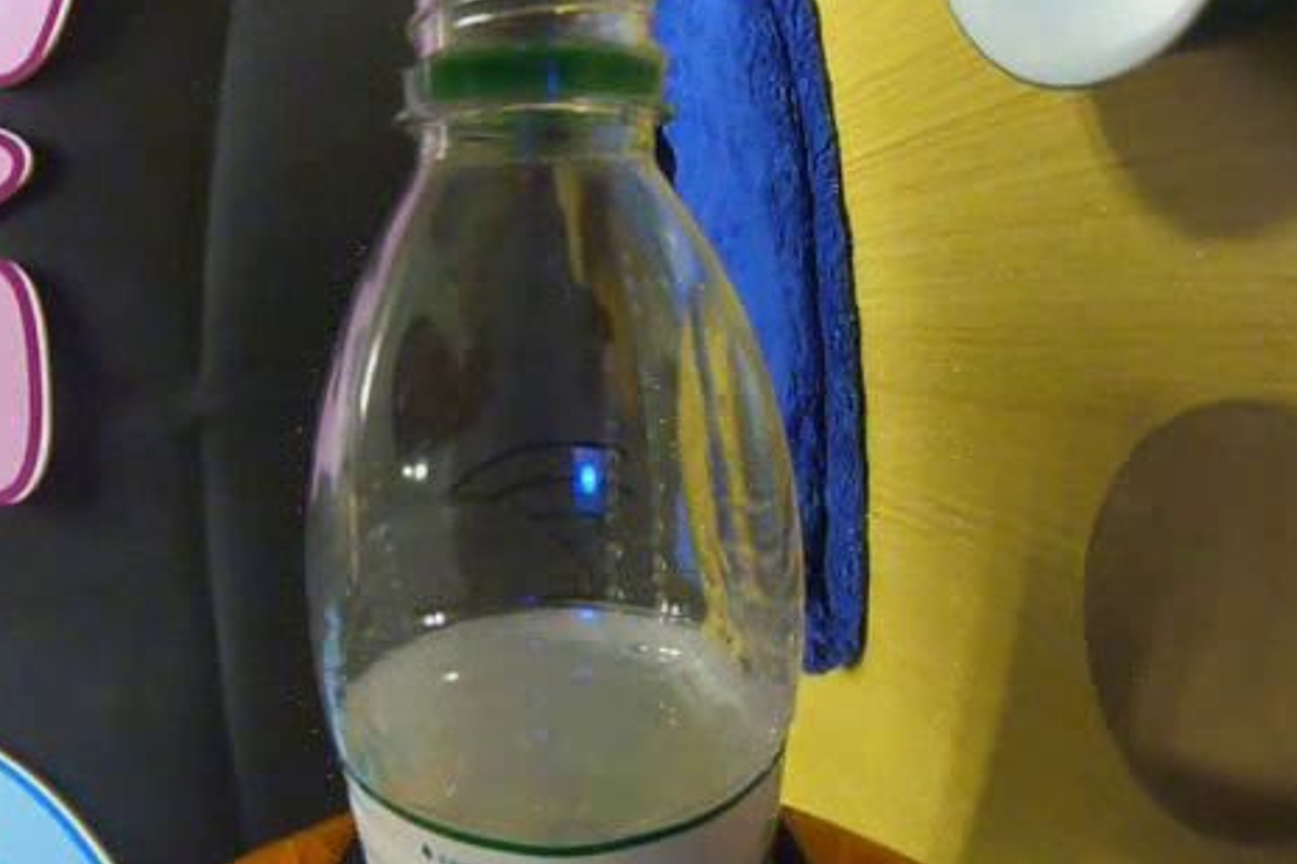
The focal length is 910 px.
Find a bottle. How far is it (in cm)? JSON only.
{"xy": [554, 473], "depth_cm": 8.8}
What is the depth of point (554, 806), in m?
0.089
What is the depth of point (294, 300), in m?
0.396
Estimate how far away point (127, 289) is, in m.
0.369
